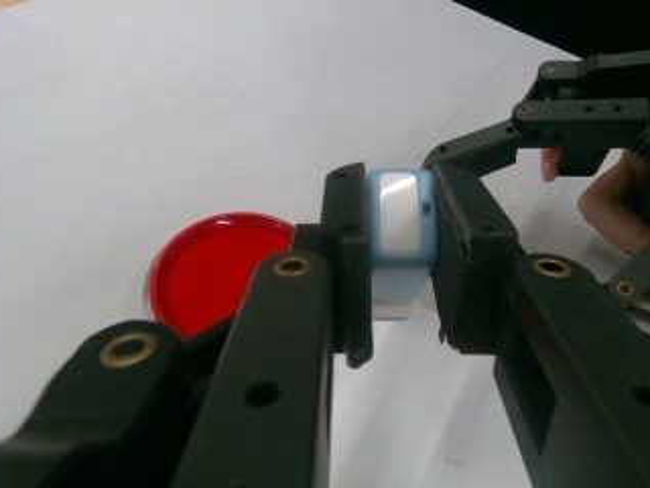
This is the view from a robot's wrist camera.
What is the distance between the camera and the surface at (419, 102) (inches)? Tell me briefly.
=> Looking through the camera, the surface at (419, 102) is about 12.7 inches away.
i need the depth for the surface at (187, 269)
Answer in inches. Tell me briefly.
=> The surface at (187, 269) is at a depth of 7.9 inches.
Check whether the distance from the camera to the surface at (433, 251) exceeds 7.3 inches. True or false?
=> False.
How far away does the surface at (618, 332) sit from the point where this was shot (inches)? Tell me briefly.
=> Looking through the camera, the surface at (618, 332) is about 2.3 inches away.
